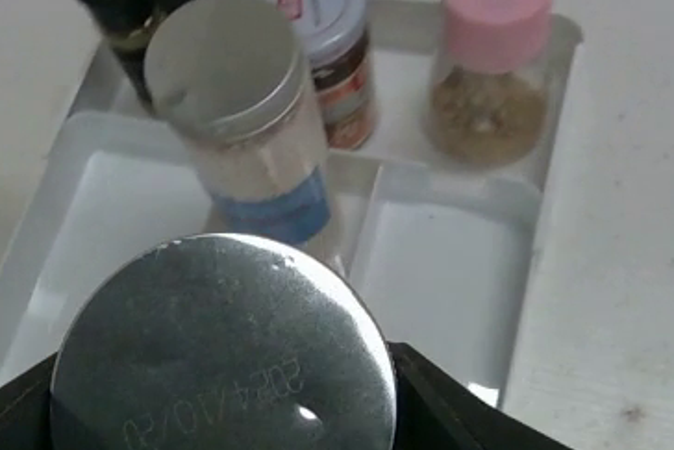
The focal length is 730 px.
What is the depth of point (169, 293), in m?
0.124
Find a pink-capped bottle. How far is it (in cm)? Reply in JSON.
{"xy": [487, 104], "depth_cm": 34.6}
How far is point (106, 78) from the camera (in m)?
0.447
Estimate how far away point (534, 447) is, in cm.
9.0
